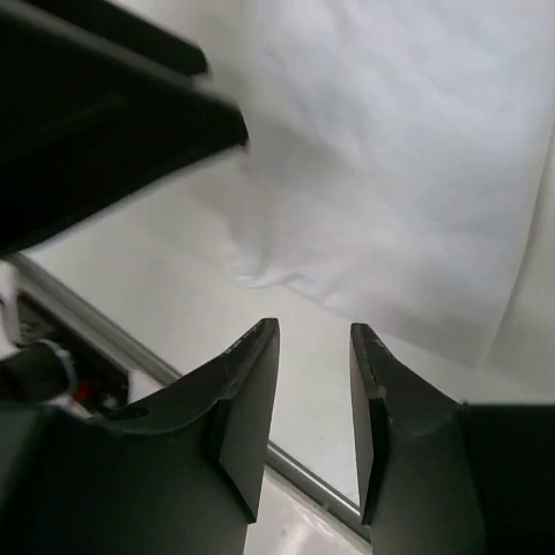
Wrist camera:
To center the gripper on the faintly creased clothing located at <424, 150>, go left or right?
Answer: right
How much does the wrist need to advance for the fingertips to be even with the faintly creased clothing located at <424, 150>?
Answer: 103 mm
